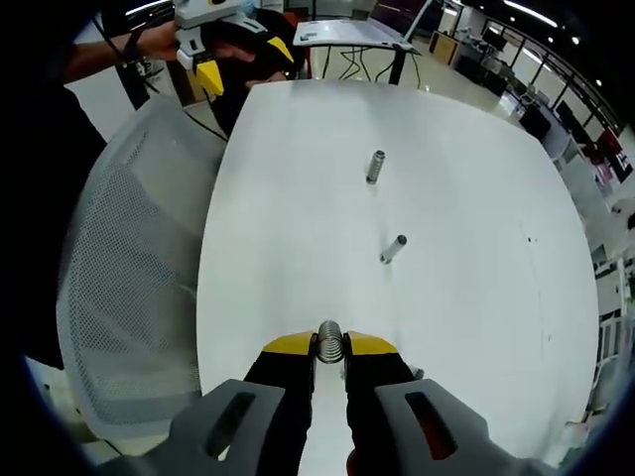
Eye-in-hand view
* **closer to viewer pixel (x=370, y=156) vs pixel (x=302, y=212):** pixel (x=302, y=212)
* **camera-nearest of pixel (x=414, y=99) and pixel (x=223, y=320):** pixel (x=223, y=320)
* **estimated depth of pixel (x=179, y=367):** 19.3 cm
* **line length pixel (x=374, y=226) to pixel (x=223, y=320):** 22.2 cm
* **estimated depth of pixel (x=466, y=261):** 25.4 cm
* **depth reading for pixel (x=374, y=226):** 26.8 cm
